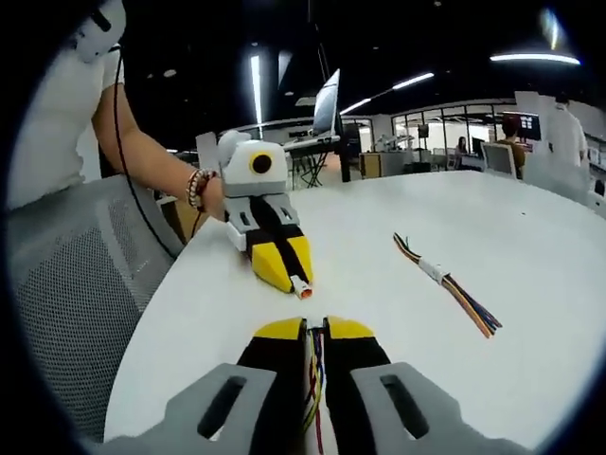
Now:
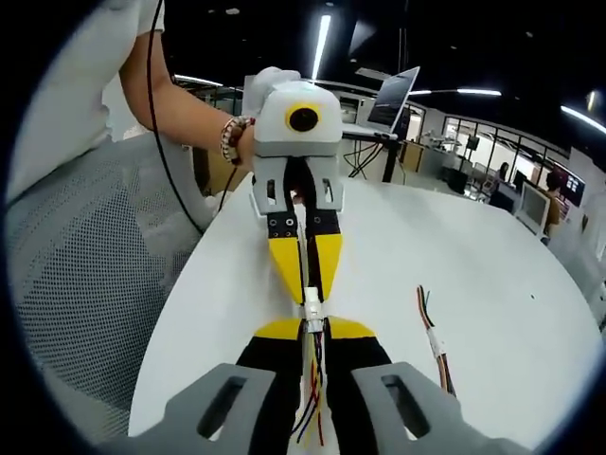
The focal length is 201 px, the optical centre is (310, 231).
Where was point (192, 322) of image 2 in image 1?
[169, 322]
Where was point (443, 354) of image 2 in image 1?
[446, 275]
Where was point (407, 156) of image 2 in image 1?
[368, 168]
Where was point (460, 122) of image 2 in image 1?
[406, 118]
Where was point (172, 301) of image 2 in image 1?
[151, 311]
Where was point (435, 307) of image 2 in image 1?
[418, 246]
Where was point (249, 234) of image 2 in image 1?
[219, 247]
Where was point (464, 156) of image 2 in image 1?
[420, 147]
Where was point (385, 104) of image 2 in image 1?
[322, 116]
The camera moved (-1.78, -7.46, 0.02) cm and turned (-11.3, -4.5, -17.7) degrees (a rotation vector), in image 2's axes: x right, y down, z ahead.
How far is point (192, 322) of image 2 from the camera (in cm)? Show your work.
In image 1: (169, 322)
Lens distortion: too large to triangulate
Depth ~ 15.3 cm
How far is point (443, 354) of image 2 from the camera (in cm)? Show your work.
In image 1: (446, 275)
Lens distortion: too large to triangulate
Depth ~ 13.5 cm
